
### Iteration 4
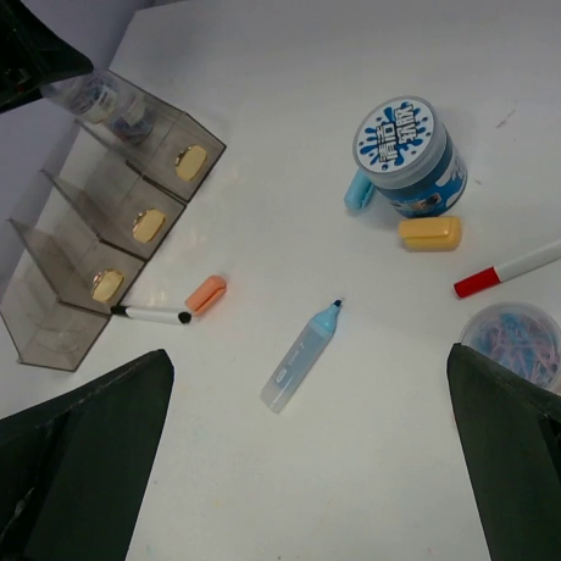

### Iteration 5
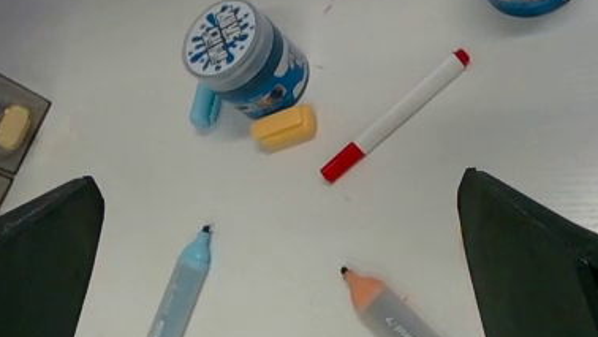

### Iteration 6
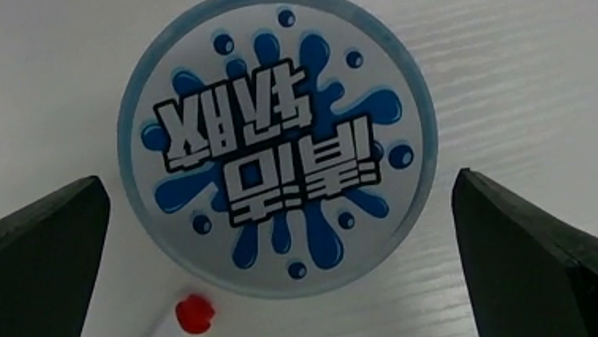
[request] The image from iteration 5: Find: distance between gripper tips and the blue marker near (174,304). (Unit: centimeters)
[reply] 30.5 cm
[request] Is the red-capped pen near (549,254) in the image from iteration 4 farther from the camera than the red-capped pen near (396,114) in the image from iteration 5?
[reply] nope
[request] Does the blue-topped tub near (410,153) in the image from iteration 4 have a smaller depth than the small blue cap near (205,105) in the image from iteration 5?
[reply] yep
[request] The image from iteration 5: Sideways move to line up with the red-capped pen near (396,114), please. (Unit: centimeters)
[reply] 6.8 cm right
